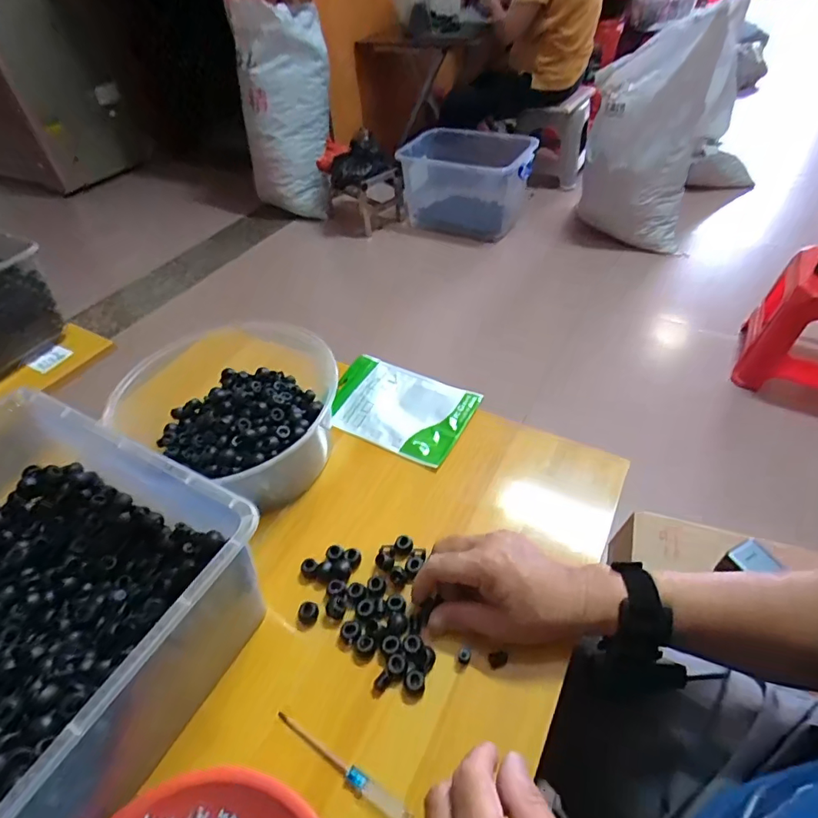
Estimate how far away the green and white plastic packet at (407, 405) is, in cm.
60.4
